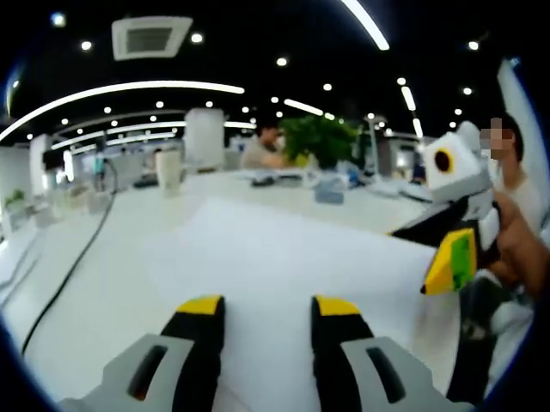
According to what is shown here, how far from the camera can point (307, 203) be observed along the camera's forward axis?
40.0 centimetres

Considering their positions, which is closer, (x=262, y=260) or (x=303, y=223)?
(x=262, y=260)

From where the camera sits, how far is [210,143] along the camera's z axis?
469.8 centimetres

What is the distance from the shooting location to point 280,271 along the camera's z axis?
165mm

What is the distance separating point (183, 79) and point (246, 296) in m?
4.570

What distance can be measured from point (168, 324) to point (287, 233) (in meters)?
0.198

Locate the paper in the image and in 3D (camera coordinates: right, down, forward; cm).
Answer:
(284, 249), at (1.3, 4.0, 20.7)

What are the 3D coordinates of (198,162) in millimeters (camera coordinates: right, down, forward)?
(-2038, -1426, 4651)

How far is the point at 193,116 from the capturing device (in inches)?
174.49

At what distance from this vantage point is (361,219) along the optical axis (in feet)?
0.987

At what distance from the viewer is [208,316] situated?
8.2cm

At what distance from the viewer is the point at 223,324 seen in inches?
3.69

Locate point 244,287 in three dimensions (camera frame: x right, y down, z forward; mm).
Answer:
(-24, 61, 144)

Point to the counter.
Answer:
(95, 258)

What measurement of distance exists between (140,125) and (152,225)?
6.214 meters

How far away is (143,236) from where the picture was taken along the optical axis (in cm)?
22.6

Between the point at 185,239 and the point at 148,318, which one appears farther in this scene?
the point at 185,239

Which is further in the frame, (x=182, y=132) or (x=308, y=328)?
(x=182, y=132)

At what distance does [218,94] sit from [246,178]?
199.00 inches
